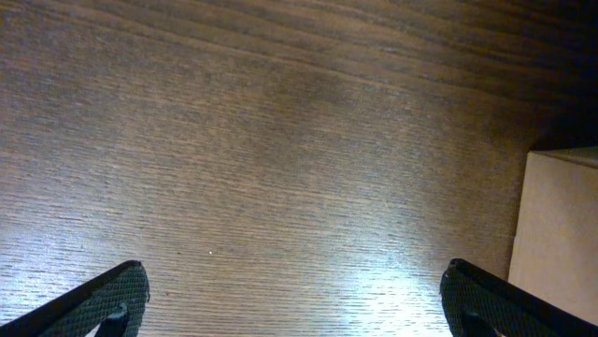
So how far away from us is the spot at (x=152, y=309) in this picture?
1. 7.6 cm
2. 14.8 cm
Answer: 2
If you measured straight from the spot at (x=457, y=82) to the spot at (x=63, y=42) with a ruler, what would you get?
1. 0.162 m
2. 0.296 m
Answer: 1
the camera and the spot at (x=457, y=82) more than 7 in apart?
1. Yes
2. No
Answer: 2
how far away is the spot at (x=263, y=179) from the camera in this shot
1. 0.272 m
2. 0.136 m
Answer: 2
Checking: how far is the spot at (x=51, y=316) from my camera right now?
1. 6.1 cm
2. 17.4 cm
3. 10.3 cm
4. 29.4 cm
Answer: 1
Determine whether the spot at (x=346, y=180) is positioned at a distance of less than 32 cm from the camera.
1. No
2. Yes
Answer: 2
